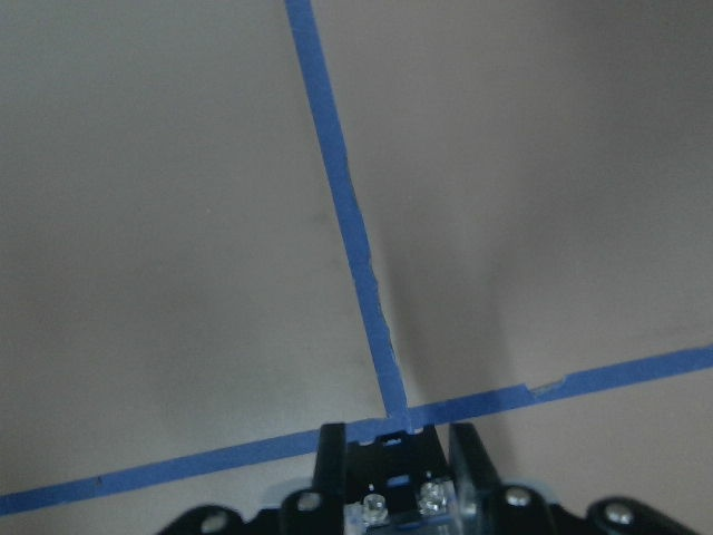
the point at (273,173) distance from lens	0.211 m
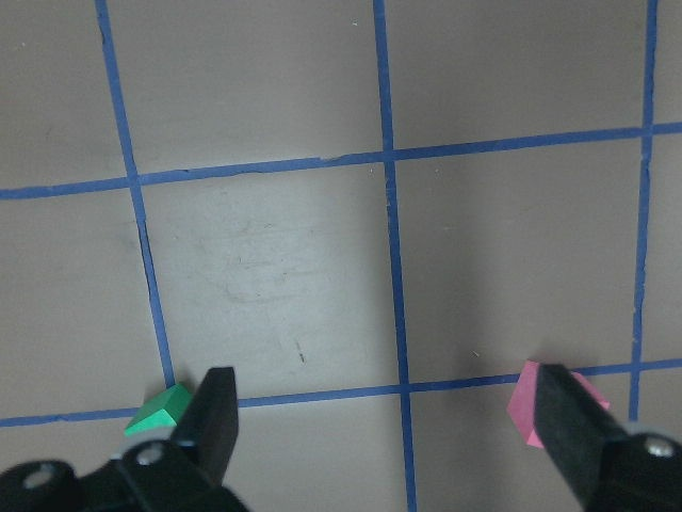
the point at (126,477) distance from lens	0.092 m
